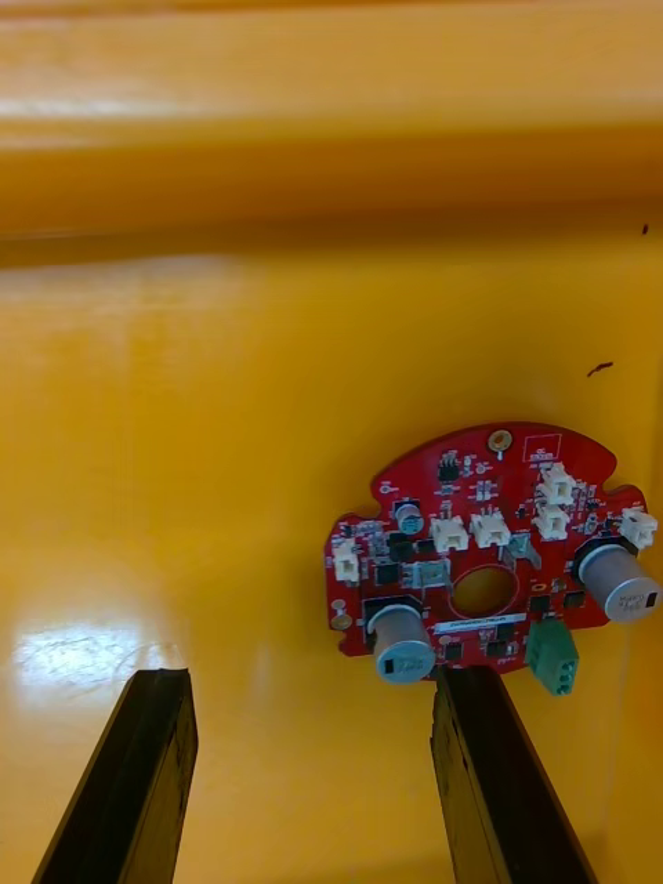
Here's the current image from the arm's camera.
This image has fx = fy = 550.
Q1. Looking at the silver capacitor at column 401, row 642, how wide is it? Roughly is fine. Write numbers in words.
A1. Fifteen millimetres.

Q2. How far is the circuit board at column 518, row 511 to the silver capacitor at column 401, row 642? Roughly is fine. Write numbers in words.
A2. Forty-seven millimetres.

